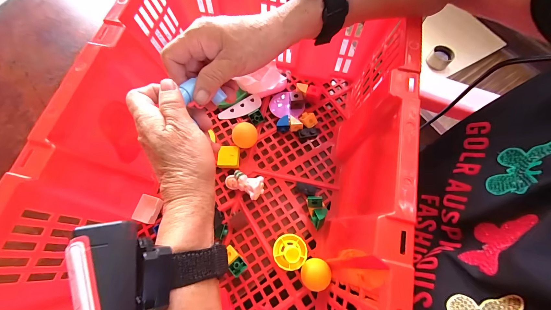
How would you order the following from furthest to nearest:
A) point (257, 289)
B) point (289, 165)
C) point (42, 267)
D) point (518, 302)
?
point (289, 165) > point (257, 289) > point (42, 267) > point (518, 302)

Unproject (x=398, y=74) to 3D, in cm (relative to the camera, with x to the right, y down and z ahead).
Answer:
(12.6, -8.3, 25.9)

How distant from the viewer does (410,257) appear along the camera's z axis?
0.194m

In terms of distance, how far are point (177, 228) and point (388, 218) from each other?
163mm

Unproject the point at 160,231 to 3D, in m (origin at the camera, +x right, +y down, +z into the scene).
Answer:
(-0.082, 0.054, 0.180)

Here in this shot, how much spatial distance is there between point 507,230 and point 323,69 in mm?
340

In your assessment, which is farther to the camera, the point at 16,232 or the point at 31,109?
the point at 31,109

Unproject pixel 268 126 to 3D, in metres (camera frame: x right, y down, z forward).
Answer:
(-0.012, -0.046, 0.416)

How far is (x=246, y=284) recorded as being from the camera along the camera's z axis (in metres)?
0.330

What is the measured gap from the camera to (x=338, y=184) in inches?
14.64

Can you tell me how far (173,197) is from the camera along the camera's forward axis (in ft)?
0.624

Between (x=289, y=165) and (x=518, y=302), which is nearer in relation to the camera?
(x=518, y=302)

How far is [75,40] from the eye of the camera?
0.505 m

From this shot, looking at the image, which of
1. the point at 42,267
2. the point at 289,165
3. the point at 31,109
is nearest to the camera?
the point at 42,267

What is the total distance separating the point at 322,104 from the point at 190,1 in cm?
25.8

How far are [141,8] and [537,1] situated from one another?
400 millimetres

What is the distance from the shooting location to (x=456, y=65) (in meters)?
0.699

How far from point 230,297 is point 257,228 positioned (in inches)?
3.61

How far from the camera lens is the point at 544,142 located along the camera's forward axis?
7.63 inches

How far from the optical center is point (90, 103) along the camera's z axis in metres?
0.274

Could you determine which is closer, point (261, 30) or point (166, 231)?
point (166, 231)

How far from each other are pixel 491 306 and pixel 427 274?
4.4 centimetres

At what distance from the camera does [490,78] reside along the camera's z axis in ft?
2.342
